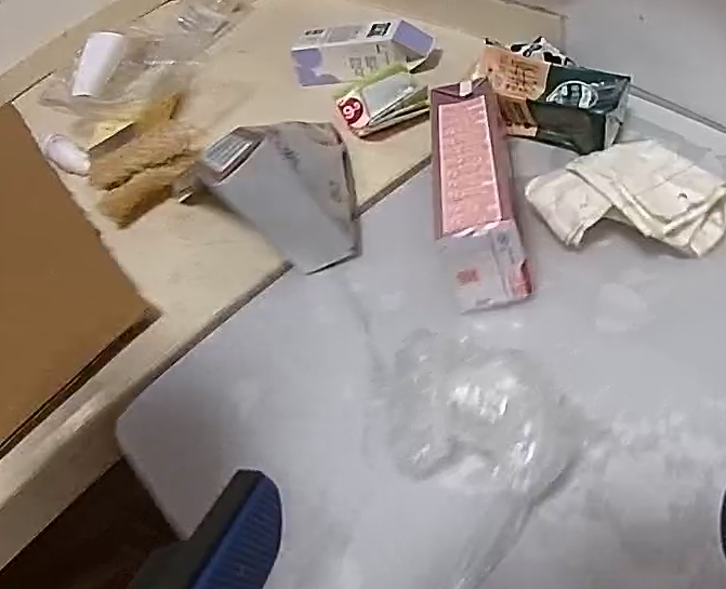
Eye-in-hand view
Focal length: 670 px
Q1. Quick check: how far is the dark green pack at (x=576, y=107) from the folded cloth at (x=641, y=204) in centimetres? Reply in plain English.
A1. Estimated: 8.8 cm.

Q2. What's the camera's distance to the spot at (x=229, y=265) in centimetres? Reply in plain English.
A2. Its depth is about 38.7 cm.

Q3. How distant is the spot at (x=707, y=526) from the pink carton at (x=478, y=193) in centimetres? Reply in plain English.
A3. Estimated: 17.8 cm.

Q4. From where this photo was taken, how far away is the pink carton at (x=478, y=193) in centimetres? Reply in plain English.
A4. About 29.9 cm from the camera.

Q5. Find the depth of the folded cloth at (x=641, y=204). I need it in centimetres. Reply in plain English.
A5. Close to 29.9 cm.

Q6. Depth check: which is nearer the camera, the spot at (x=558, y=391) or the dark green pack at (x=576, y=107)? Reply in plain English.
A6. That would be the spot at (x=558, y=391).

